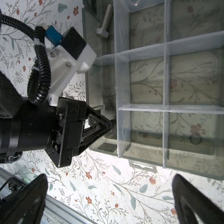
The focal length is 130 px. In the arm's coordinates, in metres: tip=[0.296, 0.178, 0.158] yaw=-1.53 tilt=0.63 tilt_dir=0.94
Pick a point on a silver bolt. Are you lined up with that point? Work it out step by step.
Silver bolt: at (104, 23)
Where the gripper would land if it went straight down: (150, 132)
Error right in the picture ≈ -0.081 m
Error up in the picture ≈ 0.182 m
Picture right, in the arm's axes = (cos(yaw), sin(yaw)) = (cos(-1.53), sin(-1.53)) = (0.041, -0.999)
Picture up, in the arm's axes = (-sin(yaw), cos(yaw)) = (0.999, 0.041)
Move = error right × picture right + error up × picture up = -0.081 × (0.041, -0.999) + 0.182 × (0.999, 0.041) = (0.178, 0.088) m
New position = tip + move = (0.296, 0.178) + (0.178, 0.088) = (0.474, 0.266) m
Length of the move = √(0.178² + 0.088²) = 0.199 m
Lined up (within 0.02 m)? 0.199 ≥ 0.02, so no
